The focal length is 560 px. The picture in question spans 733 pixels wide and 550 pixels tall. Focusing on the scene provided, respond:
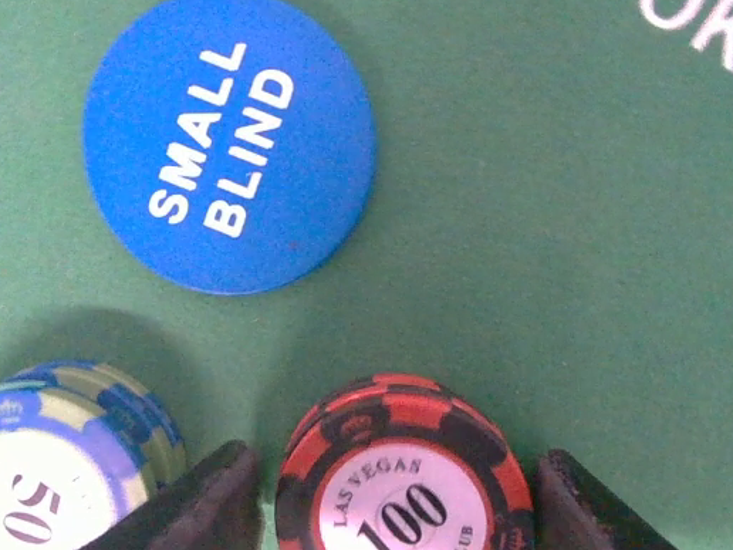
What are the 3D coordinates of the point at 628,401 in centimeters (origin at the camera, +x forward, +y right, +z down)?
(9.2, 4.5, 2.2)

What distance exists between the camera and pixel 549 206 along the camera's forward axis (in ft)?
0.295

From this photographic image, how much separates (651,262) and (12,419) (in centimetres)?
10.5

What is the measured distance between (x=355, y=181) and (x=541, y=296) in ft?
0.119

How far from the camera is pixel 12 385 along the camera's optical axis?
92 mm

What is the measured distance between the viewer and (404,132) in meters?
0.091

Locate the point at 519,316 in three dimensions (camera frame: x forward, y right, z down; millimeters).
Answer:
(92, 26, 7)

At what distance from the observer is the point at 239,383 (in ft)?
0.323

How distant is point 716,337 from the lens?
3.52 inches

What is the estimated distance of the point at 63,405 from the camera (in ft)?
0.289

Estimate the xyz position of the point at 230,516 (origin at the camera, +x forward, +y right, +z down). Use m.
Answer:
(0.064, -0.016, 0.028)

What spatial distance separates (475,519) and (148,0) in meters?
0.098

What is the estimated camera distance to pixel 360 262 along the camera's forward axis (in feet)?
0.309

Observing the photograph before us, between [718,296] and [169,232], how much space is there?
0.091 m

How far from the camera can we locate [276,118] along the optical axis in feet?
0.292

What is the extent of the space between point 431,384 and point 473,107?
1.81 inches

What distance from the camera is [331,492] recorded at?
84 mm

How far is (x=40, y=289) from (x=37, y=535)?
0.041m
